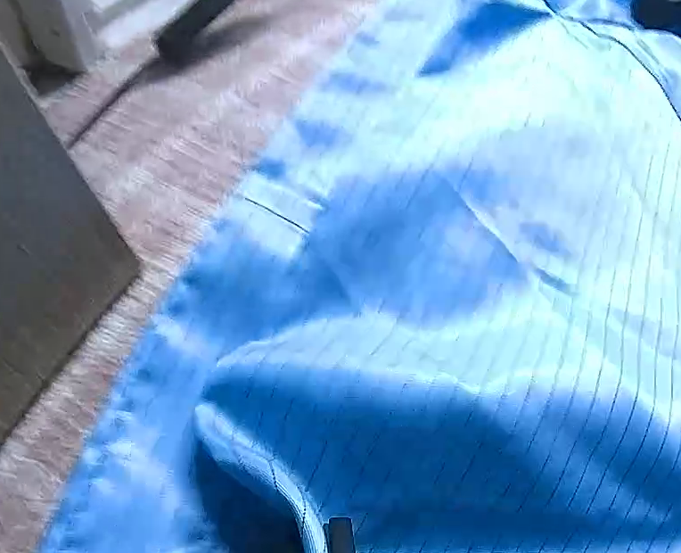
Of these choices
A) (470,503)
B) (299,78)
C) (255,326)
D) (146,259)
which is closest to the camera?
(470,503)

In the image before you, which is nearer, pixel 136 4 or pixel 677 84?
pixel 677 84

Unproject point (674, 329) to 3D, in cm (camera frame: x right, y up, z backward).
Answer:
(9.5, -1.1, -13.5)

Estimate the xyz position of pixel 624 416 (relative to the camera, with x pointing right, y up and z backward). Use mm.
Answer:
(64, -29, -109)

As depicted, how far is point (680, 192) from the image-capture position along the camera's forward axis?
0.560 ft

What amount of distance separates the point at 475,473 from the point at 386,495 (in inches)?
0.79

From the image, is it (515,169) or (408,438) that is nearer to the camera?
(408,438)

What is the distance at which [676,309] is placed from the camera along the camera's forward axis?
14.1cm

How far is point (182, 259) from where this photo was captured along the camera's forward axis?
19.0 centimetres

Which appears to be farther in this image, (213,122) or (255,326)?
(213,122)

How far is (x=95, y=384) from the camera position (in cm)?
16.5

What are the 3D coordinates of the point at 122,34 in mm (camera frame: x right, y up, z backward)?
(-117, 140, -268)

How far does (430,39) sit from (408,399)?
167 millimetres

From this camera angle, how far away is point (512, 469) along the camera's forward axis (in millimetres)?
107

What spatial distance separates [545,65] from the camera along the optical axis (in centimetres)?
20.5

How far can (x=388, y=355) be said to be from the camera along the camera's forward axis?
12.1 cm

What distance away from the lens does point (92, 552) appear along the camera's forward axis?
0.11 meters

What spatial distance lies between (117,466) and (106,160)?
14.7 centimetres

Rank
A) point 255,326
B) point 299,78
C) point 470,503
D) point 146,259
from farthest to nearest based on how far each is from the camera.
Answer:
point 299,78, point 146,259, point 255,326, point 470,503

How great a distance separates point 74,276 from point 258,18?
0.601ft

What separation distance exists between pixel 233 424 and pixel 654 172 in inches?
6.59

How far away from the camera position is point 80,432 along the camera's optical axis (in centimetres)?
15.6

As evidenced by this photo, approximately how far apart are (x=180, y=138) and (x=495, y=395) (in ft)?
0.57
